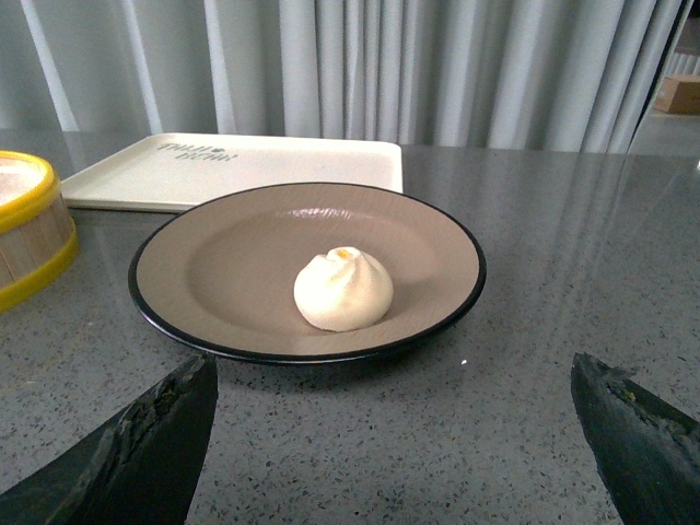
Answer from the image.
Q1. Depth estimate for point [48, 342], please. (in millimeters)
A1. 277 millimetres

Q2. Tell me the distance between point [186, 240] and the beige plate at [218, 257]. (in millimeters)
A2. 25 millimetres

